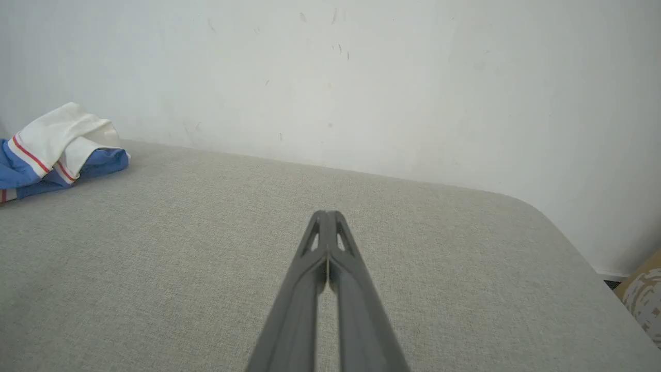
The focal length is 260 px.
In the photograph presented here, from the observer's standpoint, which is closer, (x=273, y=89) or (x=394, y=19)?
(x=394, y=19)

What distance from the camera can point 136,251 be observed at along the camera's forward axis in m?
0.28

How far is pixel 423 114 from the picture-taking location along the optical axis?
1.890ft

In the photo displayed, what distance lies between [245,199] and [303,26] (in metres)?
0.38

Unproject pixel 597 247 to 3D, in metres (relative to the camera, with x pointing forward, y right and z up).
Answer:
(0.694, 0.772, -0.181)

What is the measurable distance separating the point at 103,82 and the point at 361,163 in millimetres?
728

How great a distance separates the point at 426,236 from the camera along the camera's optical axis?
35.3 centimetres

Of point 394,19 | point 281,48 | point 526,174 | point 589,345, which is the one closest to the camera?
point 589,345

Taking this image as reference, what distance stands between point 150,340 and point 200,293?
0.173 feet

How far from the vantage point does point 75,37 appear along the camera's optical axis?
605 mm

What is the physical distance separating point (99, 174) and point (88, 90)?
0.48m

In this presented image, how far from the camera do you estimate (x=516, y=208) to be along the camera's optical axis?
0.46 meters

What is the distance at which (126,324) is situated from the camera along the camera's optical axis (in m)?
0.22

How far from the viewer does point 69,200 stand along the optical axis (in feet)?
1.13

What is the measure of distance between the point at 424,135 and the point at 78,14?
0.88 metres

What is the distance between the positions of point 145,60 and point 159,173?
1.245 feet

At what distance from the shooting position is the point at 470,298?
27.6 centimetres

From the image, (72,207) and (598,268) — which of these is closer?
(72,207)

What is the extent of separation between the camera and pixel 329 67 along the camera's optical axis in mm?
555

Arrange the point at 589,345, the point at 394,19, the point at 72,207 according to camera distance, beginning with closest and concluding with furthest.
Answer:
the point at 589,345 < the point at 72,207 < the point at 394,19

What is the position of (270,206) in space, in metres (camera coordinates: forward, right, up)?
(0.369, -0.084, -0.032)

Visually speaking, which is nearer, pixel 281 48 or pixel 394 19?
pixel 394 19

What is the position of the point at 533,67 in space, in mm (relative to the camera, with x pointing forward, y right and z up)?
(491, 408, 233)
